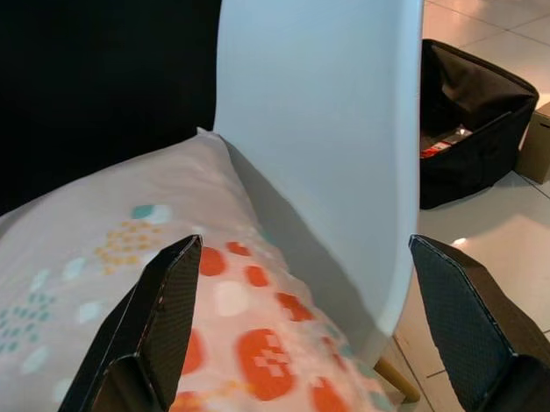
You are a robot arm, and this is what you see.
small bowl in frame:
no
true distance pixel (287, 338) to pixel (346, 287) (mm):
134
